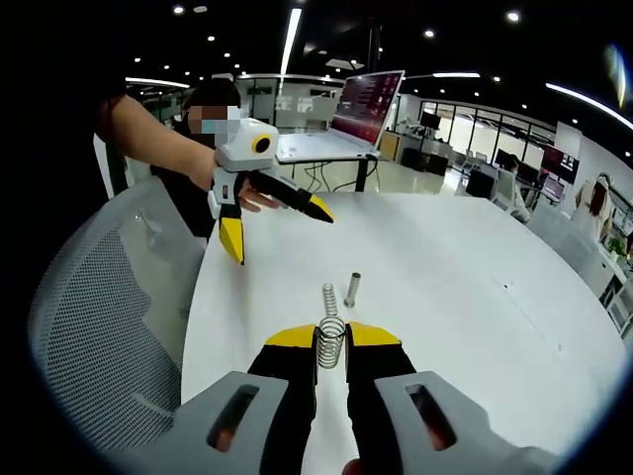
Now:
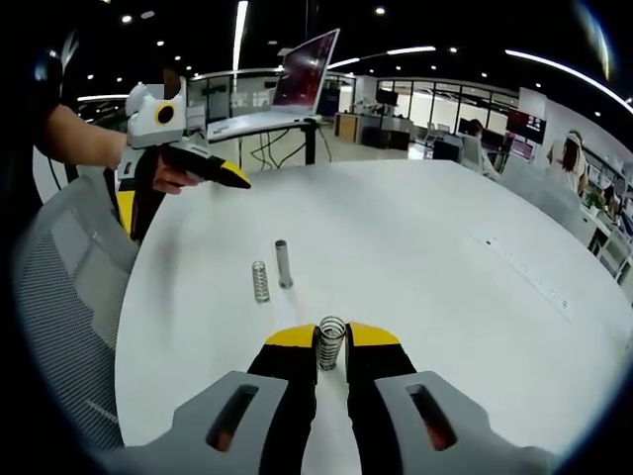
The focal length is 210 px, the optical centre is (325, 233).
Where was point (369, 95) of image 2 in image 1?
[412, 115]
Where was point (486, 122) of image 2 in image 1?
[522, 155]
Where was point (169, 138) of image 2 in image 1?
[261, 165]
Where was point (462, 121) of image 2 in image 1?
[500, 152]
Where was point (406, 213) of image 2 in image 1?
[442, 253]
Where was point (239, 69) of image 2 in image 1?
[287, 74]
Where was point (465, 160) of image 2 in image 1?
[498, 194]
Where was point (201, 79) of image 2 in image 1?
[248, 78]
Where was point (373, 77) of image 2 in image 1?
[417, 97]
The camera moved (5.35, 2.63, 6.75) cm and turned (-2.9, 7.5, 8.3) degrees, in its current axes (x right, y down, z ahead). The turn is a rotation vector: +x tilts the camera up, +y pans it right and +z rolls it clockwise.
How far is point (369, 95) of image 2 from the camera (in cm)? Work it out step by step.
Same point in image 1: (412, 115)
Lens distortion: too large to triangulate
Depth by eye ≈ 527.0 cm
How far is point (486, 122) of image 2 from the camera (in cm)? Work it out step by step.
Same point in image 1: (522, 155)
Lens distortion: too large to triangulate
Depth by eye ≈ 371.7 cm
